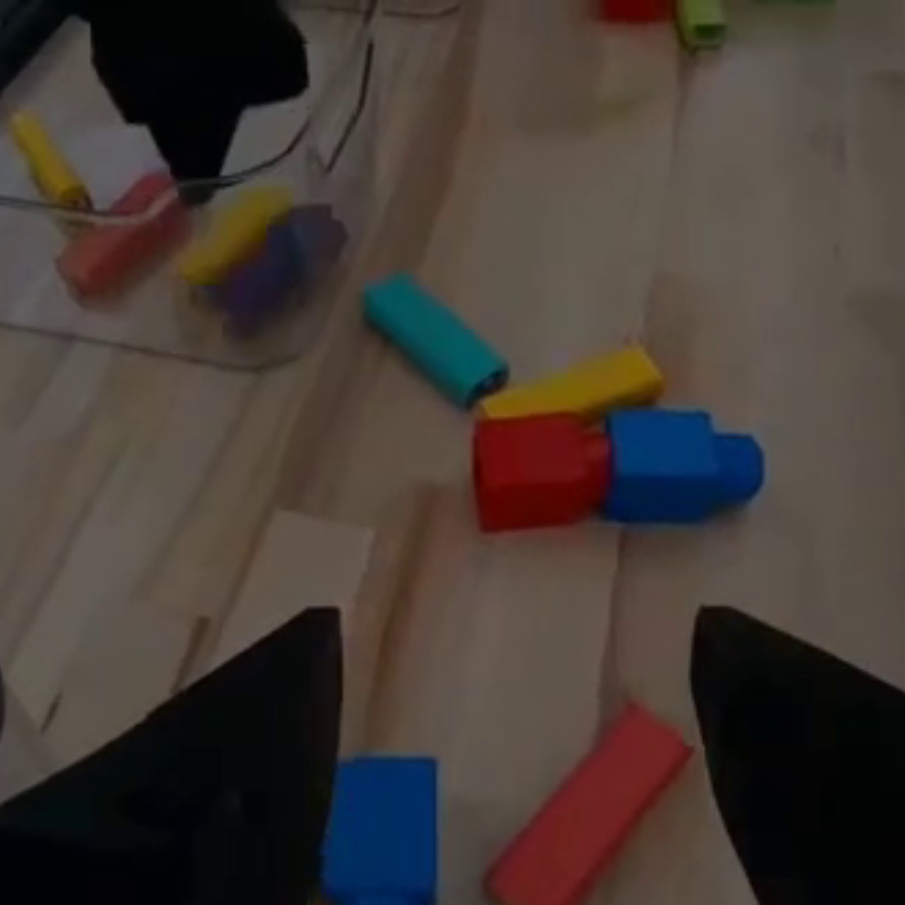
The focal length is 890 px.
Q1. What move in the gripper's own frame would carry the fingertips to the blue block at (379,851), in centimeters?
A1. left 3.0, then down 12.3, then forward 10.5

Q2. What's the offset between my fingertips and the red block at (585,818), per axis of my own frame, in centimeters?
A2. right 3.2, then down 12.8, then forward 12.6

